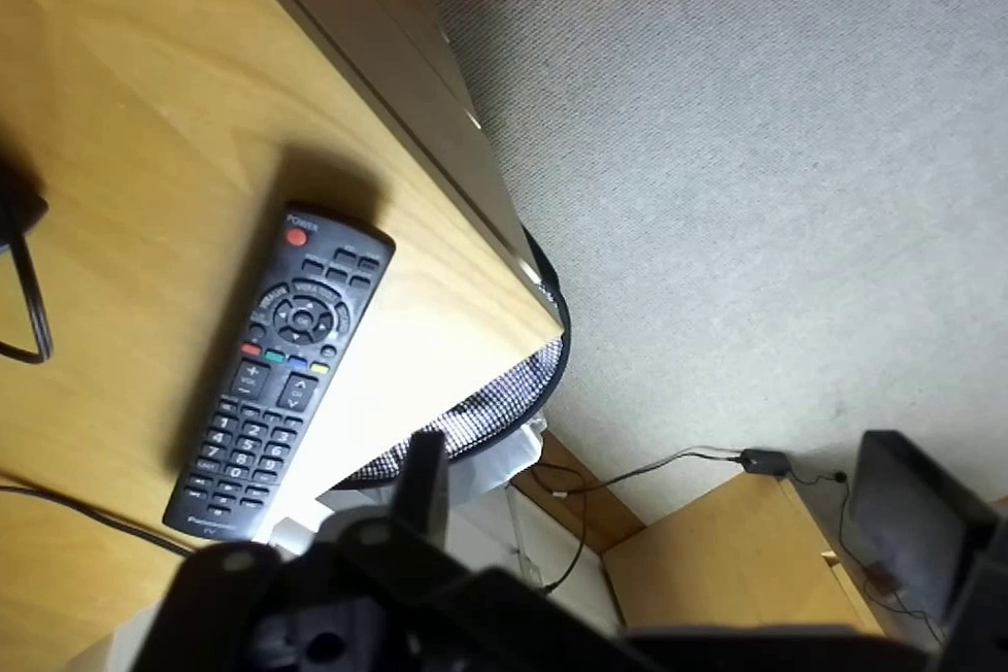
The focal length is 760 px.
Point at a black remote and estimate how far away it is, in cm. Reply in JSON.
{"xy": [329, 254], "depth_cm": 31.6}
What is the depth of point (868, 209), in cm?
126.6
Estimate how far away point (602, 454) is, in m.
1.574
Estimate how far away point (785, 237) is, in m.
1.278
